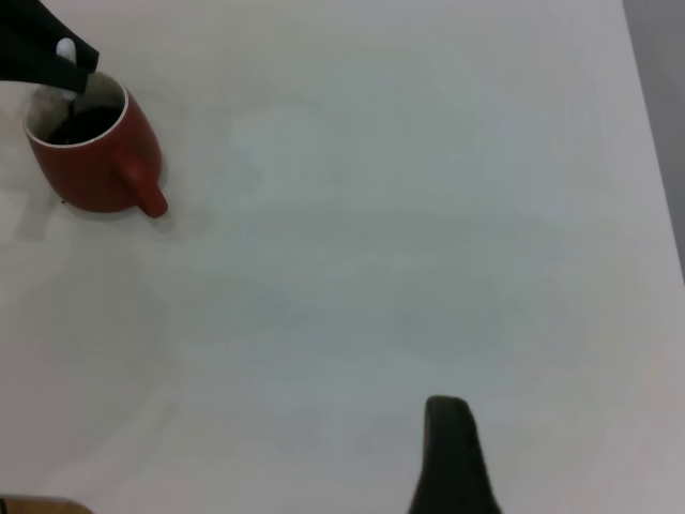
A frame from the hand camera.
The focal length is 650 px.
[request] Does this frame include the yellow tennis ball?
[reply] No
[request] Find the cup and give the pixel.
[reply] (92, 161)
[request] Farther one, the surface at (624, 45) or the surface at (367, 328)?
[reply] surface at (624, 45)
[request] Determine the distance from the surface at (17, 298) to the surface at (377, 394). In inches, please. Roughly is fine. Number only.
[reply] 11
